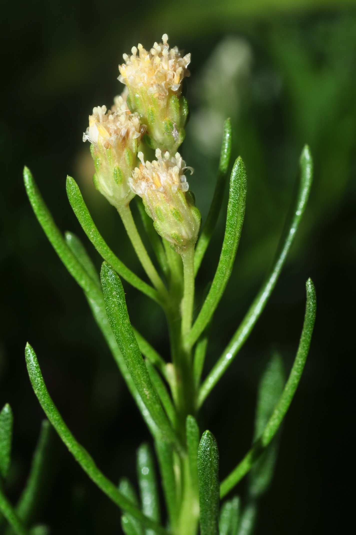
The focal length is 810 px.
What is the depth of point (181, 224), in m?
0.04
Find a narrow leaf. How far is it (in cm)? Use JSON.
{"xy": [271, 277], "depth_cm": 4.3}
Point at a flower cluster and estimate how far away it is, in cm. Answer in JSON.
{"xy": [160, 133], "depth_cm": 3.9}
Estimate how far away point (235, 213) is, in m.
0.04
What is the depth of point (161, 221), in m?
0.04
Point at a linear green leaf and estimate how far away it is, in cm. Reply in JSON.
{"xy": [83, 284], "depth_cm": 4.2}
